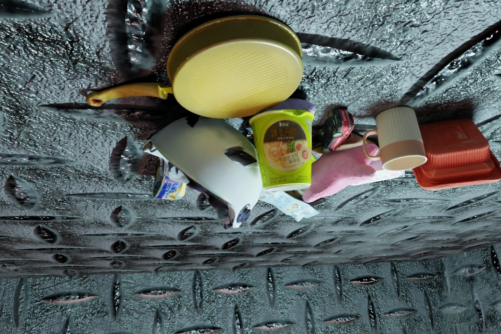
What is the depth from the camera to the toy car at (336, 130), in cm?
85.3
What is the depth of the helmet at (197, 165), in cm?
78.1
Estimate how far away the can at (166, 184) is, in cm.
100.5
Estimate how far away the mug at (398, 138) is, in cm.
85.0
